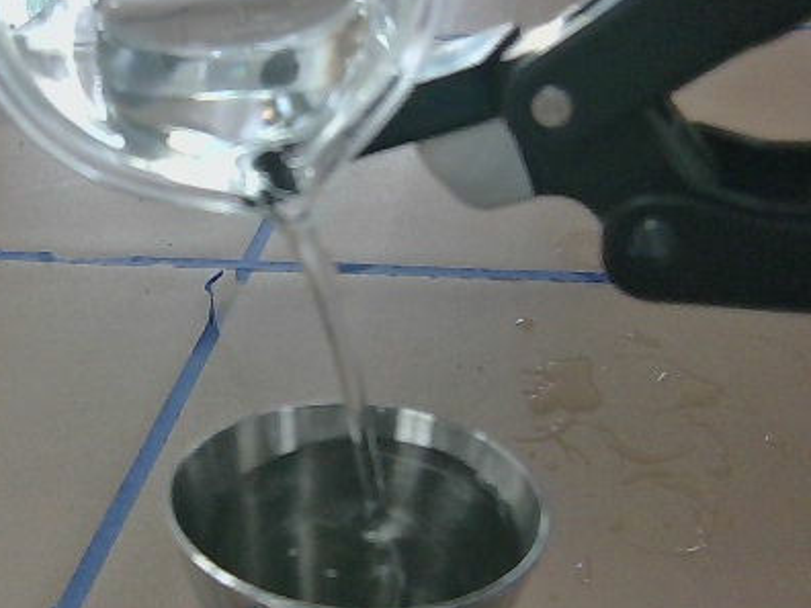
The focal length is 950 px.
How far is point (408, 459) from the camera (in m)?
0.138
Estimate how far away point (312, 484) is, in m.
0.140
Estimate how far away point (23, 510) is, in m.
0.419
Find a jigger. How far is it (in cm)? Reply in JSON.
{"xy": [267, 516], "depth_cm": 13.7}
